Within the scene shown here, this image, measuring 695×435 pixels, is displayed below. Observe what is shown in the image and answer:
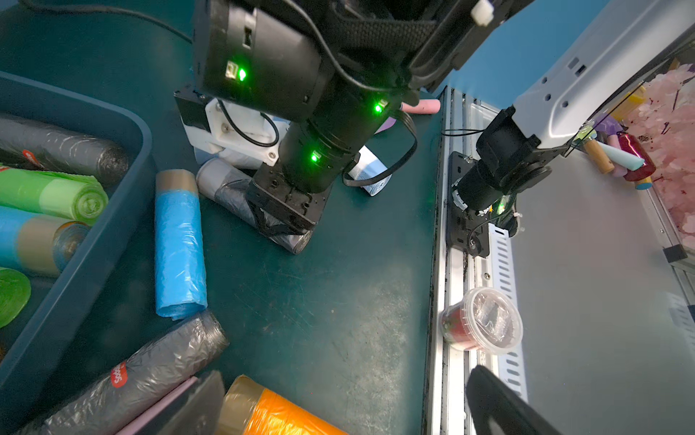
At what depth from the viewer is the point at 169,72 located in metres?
0.384

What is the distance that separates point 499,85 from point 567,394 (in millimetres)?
559

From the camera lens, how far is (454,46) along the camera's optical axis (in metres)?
0.121

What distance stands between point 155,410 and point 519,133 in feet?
1.495

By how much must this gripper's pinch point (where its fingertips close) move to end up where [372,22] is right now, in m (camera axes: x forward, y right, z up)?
(0.018, 0.014, 0.143)

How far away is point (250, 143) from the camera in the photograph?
8.43 inches

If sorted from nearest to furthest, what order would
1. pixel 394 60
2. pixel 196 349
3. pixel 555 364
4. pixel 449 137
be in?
pixel 394 60 < pixel 196 349 < pixel 555 364 < pixel 449 137

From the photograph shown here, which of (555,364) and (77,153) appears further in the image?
(555,364)

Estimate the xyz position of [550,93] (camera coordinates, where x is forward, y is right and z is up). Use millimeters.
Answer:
(267, 230, 146)

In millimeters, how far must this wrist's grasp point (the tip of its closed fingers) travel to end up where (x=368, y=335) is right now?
204

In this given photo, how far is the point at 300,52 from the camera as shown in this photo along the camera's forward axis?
0.121 m

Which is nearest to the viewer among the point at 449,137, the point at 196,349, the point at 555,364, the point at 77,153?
the point at 196,349

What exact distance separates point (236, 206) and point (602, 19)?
403mm

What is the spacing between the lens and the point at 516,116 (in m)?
0.303

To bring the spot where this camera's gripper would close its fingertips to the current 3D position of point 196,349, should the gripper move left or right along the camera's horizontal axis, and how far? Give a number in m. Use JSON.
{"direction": "left", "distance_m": 0.125}

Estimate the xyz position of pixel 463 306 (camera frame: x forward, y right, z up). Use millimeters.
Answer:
(273, 136, -75)

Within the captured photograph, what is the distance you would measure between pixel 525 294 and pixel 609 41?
0.290 meters

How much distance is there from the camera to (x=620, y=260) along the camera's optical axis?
0.456 metres

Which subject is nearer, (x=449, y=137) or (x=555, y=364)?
(x=555, y=364)

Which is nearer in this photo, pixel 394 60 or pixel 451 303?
pixel 394 60

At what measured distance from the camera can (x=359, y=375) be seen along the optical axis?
0.268 metres

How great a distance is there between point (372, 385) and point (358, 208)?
0.212m

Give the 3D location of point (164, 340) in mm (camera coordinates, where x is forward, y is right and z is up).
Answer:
(204, -150, -83)

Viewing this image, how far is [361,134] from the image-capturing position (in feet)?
0.560

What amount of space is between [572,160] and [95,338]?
0.877 metres

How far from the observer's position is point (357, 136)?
0.171m

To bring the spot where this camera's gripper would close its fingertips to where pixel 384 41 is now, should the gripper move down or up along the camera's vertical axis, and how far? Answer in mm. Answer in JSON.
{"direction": "up", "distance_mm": 141}
